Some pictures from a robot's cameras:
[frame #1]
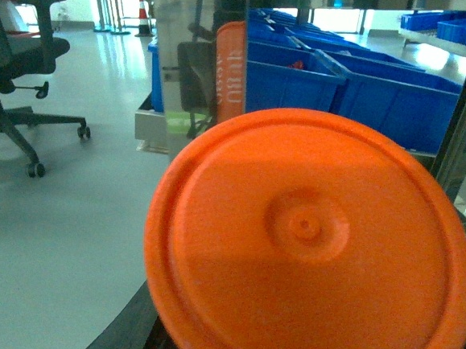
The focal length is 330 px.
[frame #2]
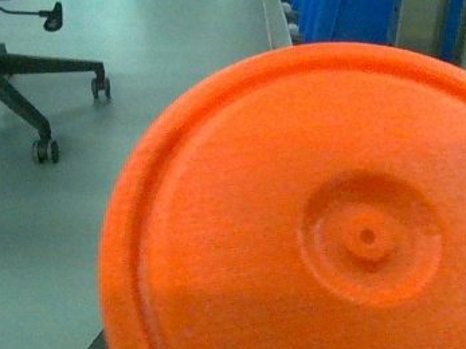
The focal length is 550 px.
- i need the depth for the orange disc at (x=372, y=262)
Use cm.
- 7cm.
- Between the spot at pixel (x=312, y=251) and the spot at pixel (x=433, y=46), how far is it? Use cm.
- 70cm.
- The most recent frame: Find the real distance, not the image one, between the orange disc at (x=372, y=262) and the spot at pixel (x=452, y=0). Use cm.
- 80cm.
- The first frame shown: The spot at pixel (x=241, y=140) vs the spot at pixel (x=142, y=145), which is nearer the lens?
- The spot at pixel (x=241, y=140).
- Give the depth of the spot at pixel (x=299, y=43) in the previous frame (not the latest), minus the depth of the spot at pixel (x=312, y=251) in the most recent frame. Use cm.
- 119cm.
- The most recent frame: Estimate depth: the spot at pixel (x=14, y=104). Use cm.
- 128cm.
